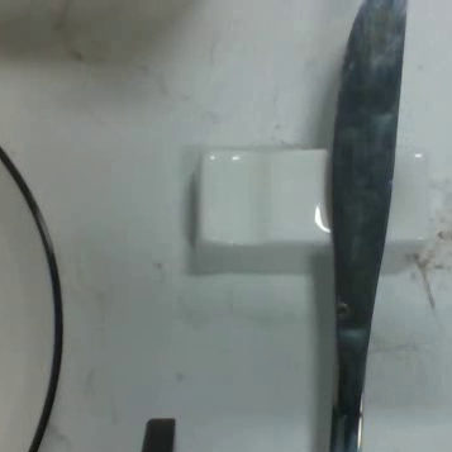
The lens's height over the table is 24.3 centimetres.
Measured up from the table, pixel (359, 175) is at 2.1 centimetres.
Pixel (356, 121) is 2.3 centimetres above the table.
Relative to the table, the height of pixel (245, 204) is 1.5 centimetres.
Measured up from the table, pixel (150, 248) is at 0.0 centimetres.
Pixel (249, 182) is 1.5 centimetres above the table.
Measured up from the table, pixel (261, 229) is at 1.5 centimetres.
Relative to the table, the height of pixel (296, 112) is 0.0 centimetres.
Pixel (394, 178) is 1.6 centimetres above the table.
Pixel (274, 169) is 1.5 centimetres above the table.
